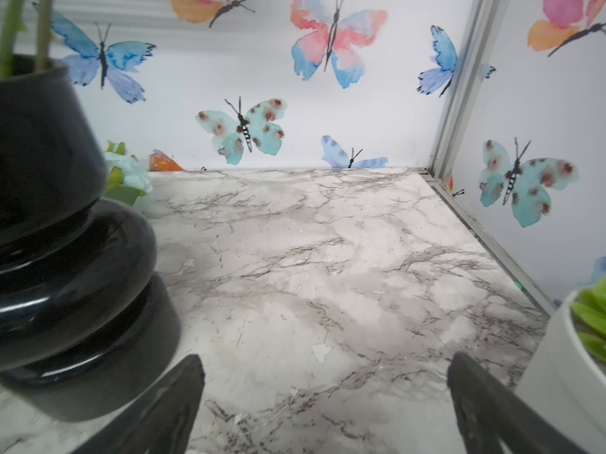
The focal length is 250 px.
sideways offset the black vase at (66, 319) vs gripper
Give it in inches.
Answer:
left by 4.6 inches
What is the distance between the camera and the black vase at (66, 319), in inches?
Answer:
4.6 inches
